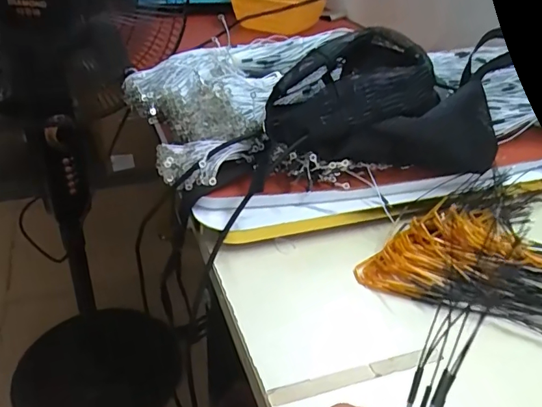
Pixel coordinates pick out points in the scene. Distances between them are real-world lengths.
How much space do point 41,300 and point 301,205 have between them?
1133mm

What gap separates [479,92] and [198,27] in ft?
2.396

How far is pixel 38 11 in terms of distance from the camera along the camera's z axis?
61.0cm

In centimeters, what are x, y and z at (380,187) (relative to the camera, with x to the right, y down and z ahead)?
(12.4, -1.8, 54.8)

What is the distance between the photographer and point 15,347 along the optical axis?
4.552 ft

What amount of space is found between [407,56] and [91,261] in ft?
3.656

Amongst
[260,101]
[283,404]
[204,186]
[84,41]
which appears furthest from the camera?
[84,41]

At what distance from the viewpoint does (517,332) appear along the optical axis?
0.422 meters

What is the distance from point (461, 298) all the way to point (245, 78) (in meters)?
0.385

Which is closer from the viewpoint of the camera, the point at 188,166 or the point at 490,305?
the point at 490,305

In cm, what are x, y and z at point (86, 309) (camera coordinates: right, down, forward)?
(-47.4, 27.3, 124.9)

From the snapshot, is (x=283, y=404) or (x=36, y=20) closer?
(x=283, y=404)

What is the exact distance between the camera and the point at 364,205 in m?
0.537

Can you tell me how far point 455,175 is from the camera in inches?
22.26

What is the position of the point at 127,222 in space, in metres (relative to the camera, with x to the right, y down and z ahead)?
(-0.401, 0.052, 1.350)

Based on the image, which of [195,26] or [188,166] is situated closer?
[188,166]

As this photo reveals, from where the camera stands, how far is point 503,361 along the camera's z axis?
39.6cm

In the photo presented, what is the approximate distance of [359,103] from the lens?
0.499 m

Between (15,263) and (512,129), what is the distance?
4.295ft

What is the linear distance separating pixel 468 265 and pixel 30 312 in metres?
1.298

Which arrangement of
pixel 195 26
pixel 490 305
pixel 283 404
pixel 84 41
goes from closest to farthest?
pixel 283 404 → pixel 490 305 → pixel 84 41 → pixel 195 26

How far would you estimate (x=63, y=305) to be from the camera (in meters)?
1.384

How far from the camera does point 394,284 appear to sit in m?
0.461
